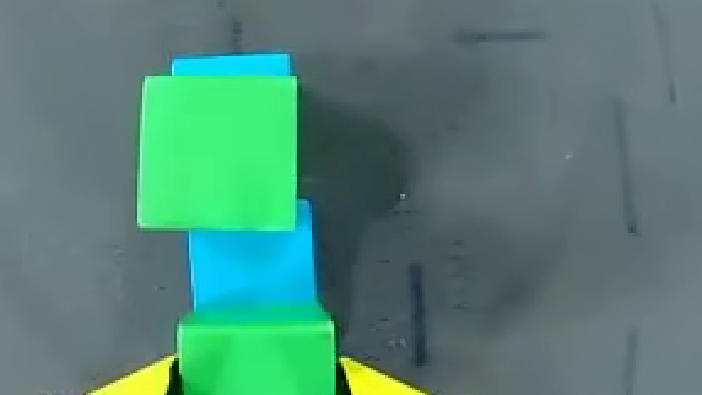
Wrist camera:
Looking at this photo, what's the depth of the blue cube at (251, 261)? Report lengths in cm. About 12.5 cm.
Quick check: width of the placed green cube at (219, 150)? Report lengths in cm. Close to 3.0 cm.
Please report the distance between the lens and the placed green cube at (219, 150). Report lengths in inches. About 3.8 in.
